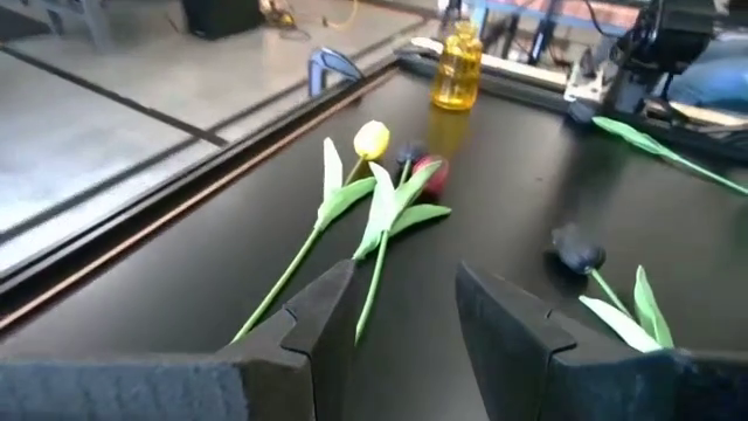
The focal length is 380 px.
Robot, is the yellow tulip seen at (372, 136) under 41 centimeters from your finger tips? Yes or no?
yes
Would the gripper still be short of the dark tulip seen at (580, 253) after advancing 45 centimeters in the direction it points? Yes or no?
no
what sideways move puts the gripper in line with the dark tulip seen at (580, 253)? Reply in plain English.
For the dark tulip seen at (580, 253): 15.8 centimeters to the right.
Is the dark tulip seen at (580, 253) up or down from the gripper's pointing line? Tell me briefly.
The gripper should go down.
